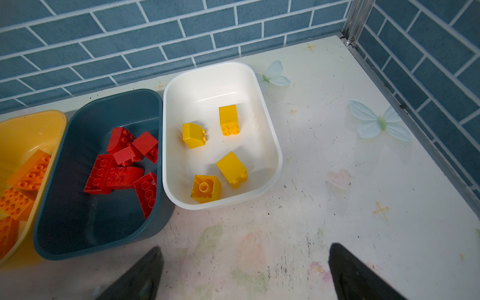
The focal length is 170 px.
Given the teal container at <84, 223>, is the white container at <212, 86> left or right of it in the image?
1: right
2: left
1
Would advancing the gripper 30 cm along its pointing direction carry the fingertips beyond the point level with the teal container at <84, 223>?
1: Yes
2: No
1
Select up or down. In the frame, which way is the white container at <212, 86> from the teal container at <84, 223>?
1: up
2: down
1
